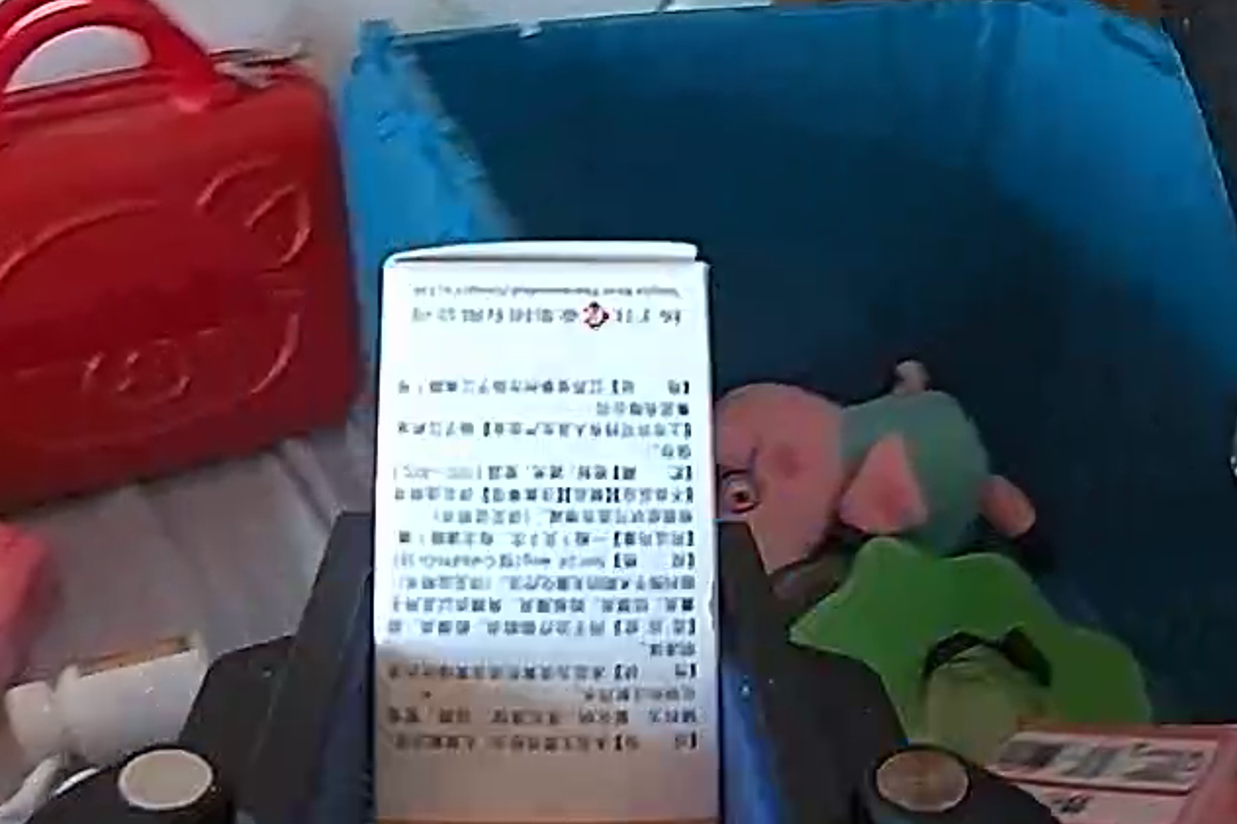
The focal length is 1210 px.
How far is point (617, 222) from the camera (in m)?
0.619
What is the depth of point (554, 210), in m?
0.606
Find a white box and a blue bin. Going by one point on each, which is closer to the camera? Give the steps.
White box: pixel (547, 588), depth ≈ 9.7 cm
Blue bin: pixel (850, 177), depth ≈ 65.0 cm
Compare the depths: 9.7 < 65.0
Closer: white box
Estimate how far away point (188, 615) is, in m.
0.625
